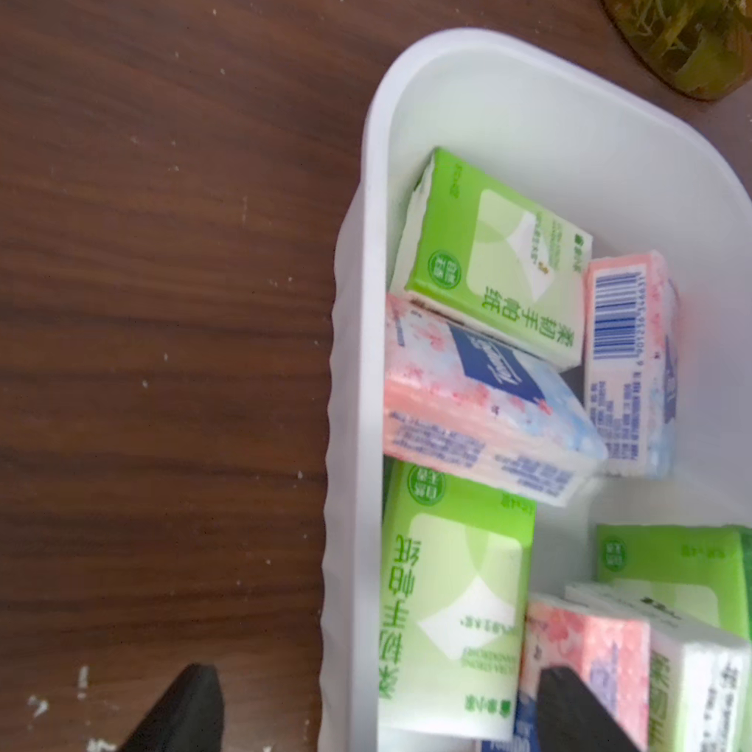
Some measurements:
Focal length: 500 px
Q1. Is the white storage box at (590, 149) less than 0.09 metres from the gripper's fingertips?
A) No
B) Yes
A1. A

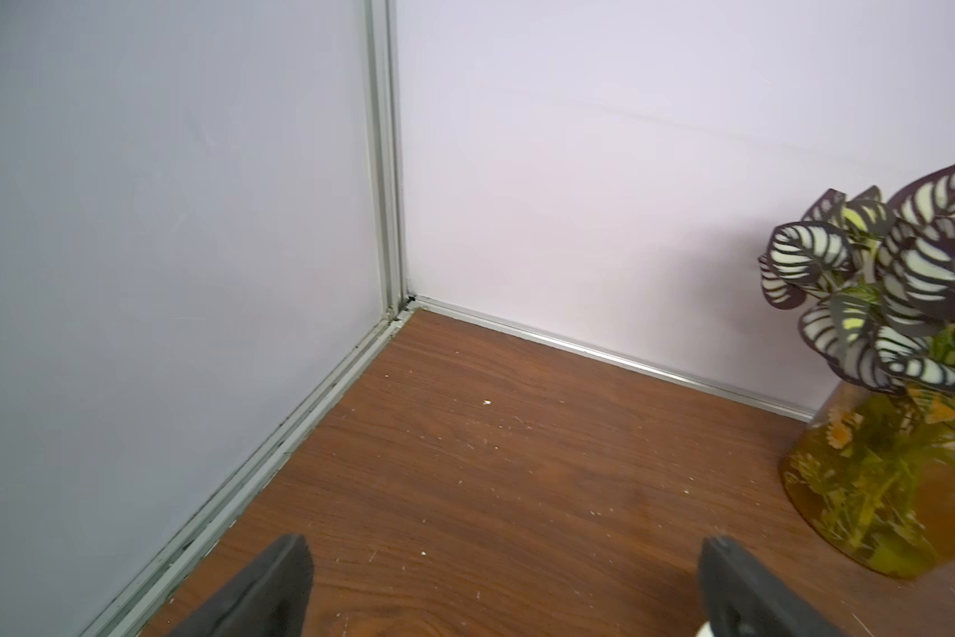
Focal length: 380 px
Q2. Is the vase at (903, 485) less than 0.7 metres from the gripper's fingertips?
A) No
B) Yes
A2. B

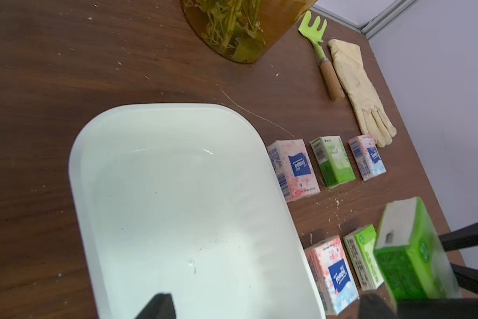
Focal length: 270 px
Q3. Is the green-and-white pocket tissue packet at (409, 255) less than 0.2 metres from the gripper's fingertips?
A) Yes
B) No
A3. A

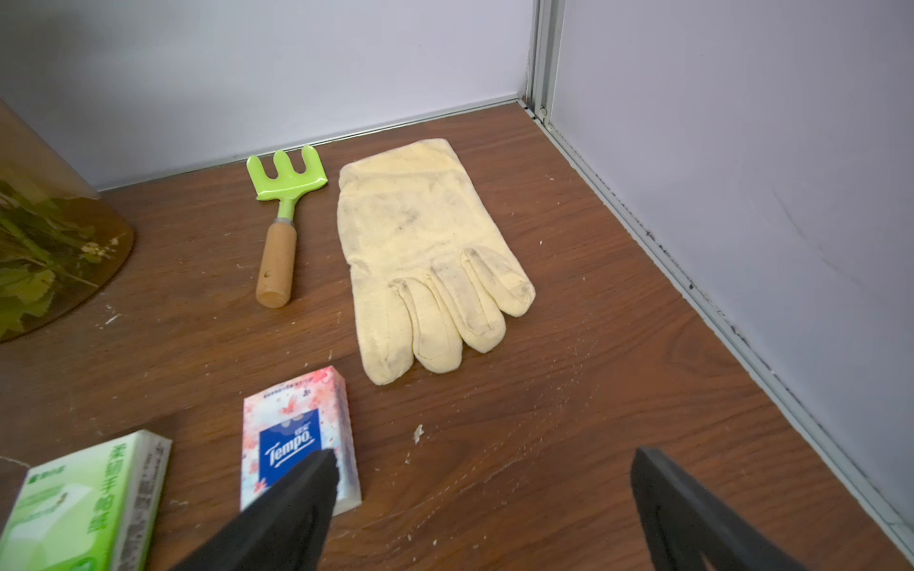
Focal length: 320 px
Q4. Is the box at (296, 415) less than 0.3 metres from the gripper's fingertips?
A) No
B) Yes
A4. B

